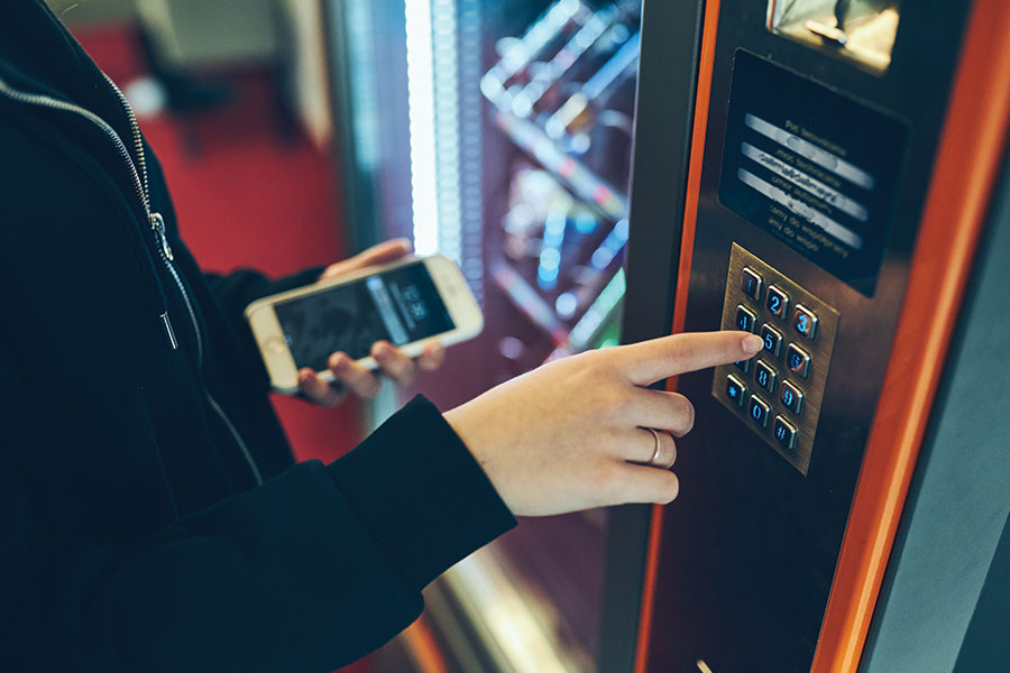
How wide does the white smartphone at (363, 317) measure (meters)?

0.06 meters

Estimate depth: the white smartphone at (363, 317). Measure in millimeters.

878 millimeters

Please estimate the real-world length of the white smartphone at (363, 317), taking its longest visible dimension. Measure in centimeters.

14 centimeters

